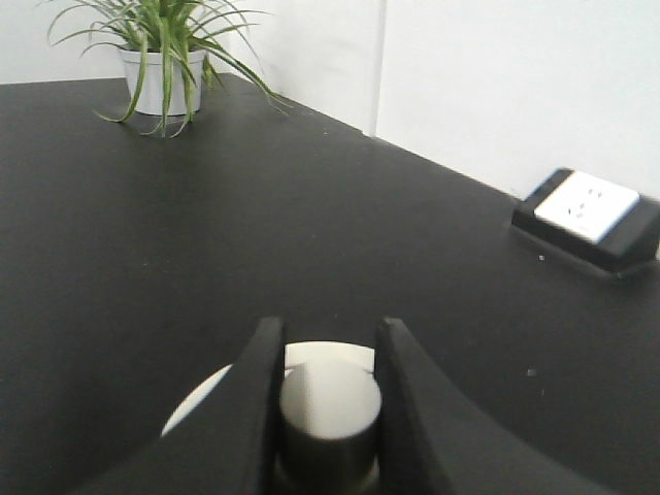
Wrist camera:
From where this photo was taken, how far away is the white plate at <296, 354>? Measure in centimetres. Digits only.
14.5
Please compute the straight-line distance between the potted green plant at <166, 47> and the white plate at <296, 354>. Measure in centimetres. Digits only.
93.9
